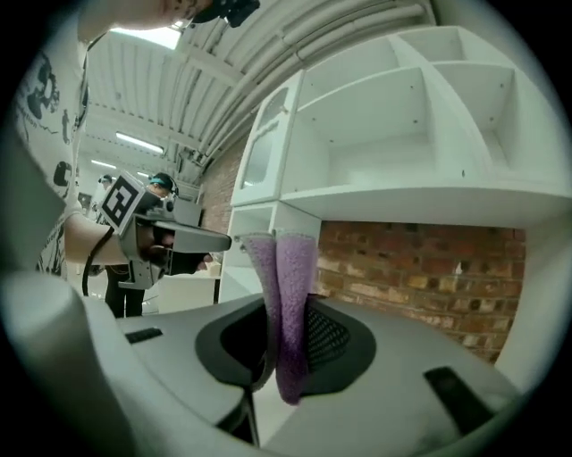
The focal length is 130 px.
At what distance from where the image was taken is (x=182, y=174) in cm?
346.0

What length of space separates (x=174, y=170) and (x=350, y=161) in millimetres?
4814

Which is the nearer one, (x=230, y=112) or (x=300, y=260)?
(x=300, y=260)

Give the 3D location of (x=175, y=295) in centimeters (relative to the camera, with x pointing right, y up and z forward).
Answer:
(-85.0, -52.7, 78.7)

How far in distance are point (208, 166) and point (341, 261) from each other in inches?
145.65

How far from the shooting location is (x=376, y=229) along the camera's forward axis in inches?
17.14

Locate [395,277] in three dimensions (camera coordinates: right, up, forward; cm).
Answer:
(36.1, -16.8, 36.3)

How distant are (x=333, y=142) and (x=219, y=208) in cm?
157.0

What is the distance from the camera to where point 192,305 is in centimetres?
87.5

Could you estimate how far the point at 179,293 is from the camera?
0.81m

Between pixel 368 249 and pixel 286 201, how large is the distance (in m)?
0.35

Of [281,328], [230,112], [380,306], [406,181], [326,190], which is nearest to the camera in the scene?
[281,328]

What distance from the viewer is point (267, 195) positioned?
0.35 metres

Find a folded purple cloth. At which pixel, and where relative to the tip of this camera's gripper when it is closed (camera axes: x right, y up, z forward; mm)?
(290, 294), offset (10, 8, -21)

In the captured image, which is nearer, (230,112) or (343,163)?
(343,163)

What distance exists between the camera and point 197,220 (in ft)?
7.07

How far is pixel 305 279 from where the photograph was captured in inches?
3.61

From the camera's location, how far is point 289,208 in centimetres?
37.3
